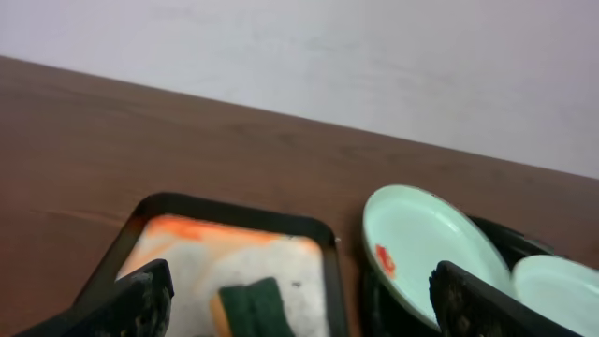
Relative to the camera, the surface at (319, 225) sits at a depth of 31.5 cm.
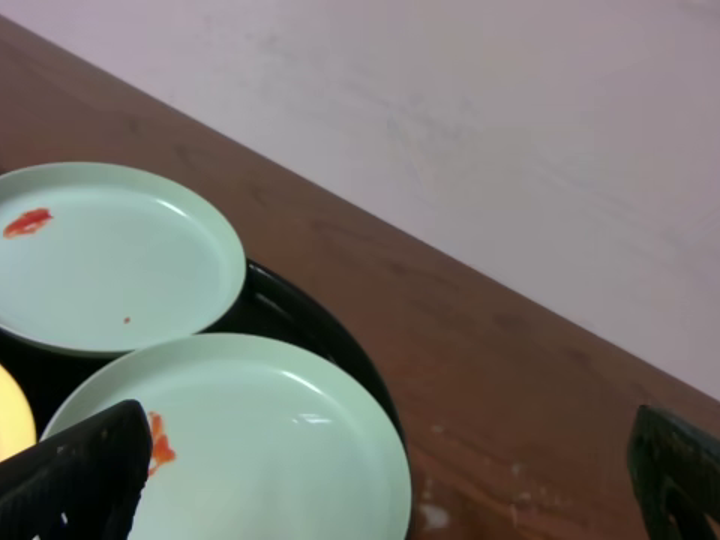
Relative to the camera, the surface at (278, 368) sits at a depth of 32.9 cm.
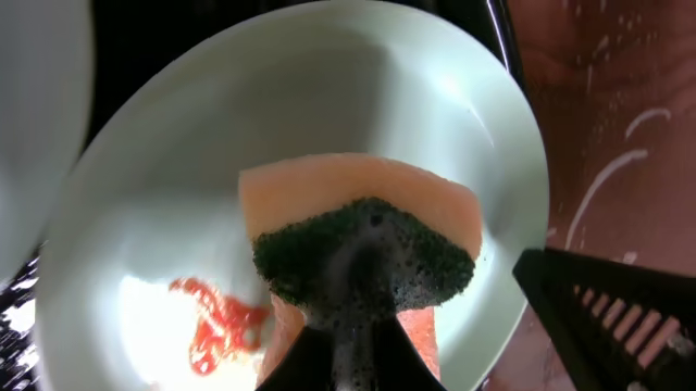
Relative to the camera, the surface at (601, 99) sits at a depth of 21.8 cm.
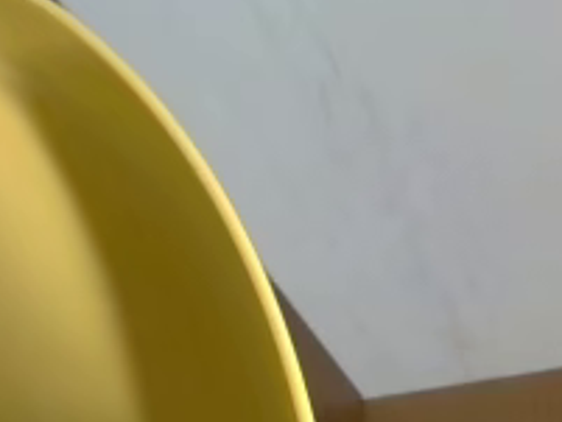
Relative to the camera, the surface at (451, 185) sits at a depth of 70.2 cm.
